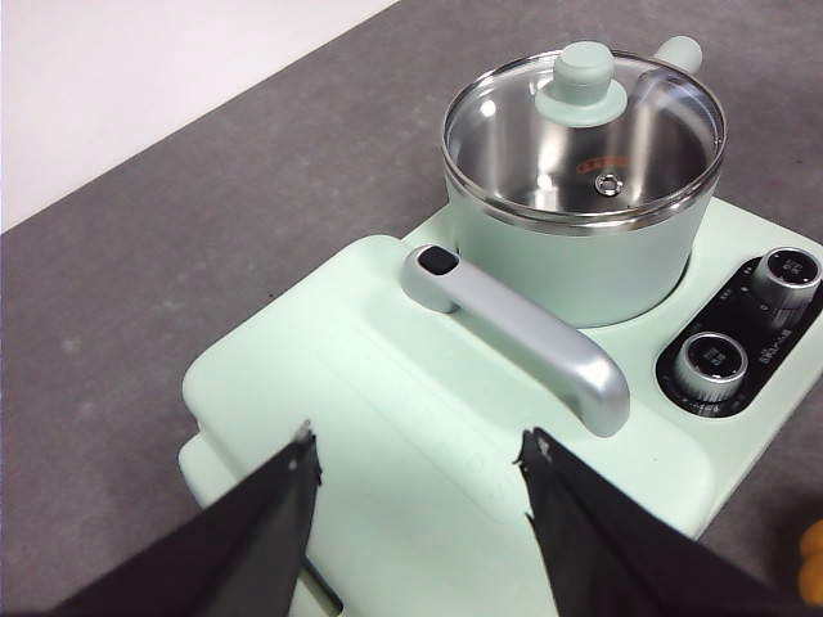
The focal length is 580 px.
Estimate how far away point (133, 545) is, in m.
0.370
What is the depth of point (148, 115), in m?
0.628
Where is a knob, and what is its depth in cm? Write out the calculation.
Pixel: (710, 363)
Endpoints: (695, 397), (726, 335)
Apparent size = sqrt((726 - 695)^2 + (397 - 335)^2) = 69 px
Real size ≈ 3.8 cm
Depth = focal length * real size / apparent size = 580 * 3.8 / 69 = 31.9 cm
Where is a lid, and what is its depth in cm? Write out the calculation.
Pixel: (542, 116)
Endpoints: (564, 233), (602, 46)
Apparent size = sqrt((602 - 564)^2 + (233 - 46)^2) = 191 px
Real size ≈ 10.2 cm
Depth = focal length * real size / apparent size = 580 * 10.2 / 191 = 31.0 cm
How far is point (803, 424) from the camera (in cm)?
36.0
